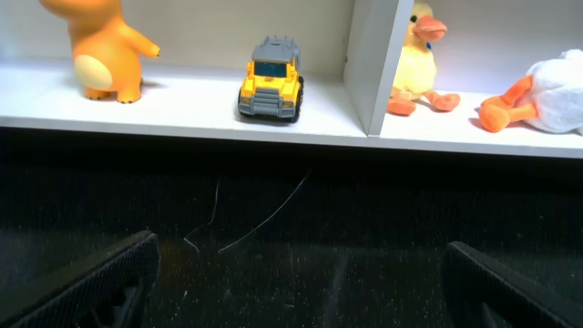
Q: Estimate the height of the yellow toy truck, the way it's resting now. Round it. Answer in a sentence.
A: As it sits, the yellow toy truck is 0.07 m tall.
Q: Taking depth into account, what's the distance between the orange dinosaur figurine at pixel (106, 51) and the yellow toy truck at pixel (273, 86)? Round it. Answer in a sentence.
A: As the crow flies, the orange dinosaur figurine at pixel (106, 51) to the yellow toy truck at pixel (273, 86) is 0.18 m.
